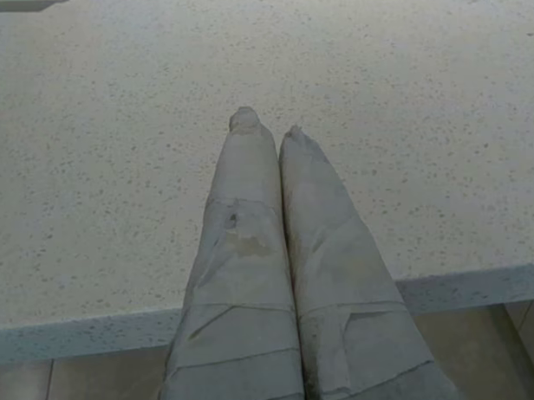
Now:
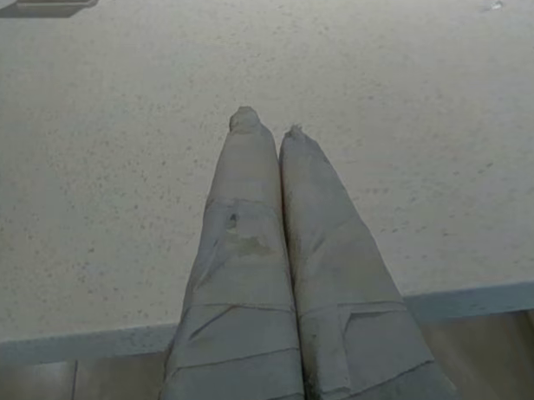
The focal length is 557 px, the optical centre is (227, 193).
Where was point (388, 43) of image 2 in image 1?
[374, 32]
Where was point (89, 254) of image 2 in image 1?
[46, 240]
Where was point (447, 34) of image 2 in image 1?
[435, 22]
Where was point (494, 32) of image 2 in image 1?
[483, 21]
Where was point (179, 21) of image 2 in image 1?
[156, 13]
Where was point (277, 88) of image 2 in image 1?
[257, 74]
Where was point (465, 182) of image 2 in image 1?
[461, 162]
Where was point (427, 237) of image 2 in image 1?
[422, 218]
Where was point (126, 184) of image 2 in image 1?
[92, 169]
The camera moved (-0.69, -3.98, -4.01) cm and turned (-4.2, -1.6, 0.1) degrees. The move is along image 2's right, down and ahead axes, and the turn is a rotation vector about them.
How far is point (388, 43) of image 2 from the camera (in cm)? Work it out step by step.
Match in image 1: (374, 32)
Lens distortion: small
With the camera's turn undone = (374, 32) rotated by (4.2, 1.6, -0.1) degrees = (394, -15)
Shift in y = -15 - 43 = -58 px
Pixels from centre = -15 - 193 = -208 px
Depth = (focal length * move down - pixels from centre * move ahead) / shift = (557 * (-3.98) - (-208) * (-4.01)) / (-58) = (-2216.86 - 834.08) / (-58) = -3050.94 / (-58) = 52.6 cm
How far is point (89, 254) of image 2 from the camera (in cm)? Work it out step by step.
Match in image 1: (46, 240)
Lens distortion: small
With the camera's turn undone = (46, 240) rotated by (4.2, 1.6, -0.1) degrees = (64, 199)
Shift in y = 199 - 254 = -55 px
Pixels from centre = 199 - 193 = 6 px
Depth = (focal length * move down - pixels from centre * move ahead) / shift = (557 * (-3.98) - 6 * (-4.01)) / (-55) = (-2216.86 - (-24.06)) / (-55) = -2192.8 / (-55) = 39.9 cm
